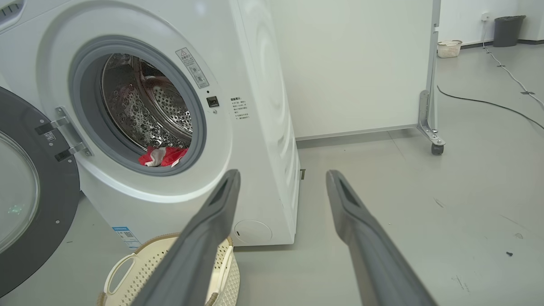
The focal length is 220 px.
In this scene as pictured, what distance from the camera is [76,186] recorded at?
51.6 centimetres

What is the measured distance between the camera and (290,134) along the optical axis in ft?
2.658

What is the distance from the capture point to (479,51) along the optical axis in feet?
7.021

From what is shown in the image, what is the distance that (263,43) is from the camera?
0.544 m

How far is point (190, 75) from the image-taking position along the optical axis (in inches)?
17.11

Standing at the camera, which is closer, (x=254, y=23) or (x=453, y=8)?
(x=254, y=23)

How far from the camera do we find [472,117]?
1.072 metres

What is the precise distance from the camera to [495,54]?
1.947m

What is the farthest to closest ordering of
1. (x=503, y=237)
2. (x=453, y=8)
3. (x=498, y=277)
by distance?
(x=453, y=8)
(x=503, y=237)
(x=498, y=277)

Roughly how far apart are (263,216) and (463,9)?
2.945 m

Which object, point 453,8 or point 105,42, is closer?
point 105,42

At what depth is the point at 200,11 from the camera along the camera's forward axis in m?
0.376

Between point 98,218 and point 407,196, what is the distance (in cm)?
128.7

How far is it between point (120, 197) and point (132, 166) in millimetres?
108

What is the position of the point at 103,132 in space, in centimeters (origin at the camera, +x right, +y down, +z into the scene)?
(-42.3, -5.1, 54.7)

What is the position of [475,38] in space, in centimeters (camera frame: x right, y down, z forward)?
(210.2, -118.7, 226.9)

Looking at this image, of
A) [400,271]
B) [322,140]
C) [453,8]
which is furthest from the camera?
[453,8]

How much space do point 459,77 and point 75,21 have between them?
2151 mm

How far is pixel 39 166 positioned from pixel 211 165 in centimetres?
35.6

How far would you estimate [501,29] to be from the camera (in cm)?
208.9

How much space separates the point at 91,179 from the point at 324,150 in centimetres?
91.8

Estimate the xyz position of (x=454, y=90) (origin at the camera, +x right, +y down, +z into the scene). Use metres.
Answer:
(1.179, -0.407, 1.427)

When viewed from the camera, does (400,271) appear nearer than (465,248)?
Yes
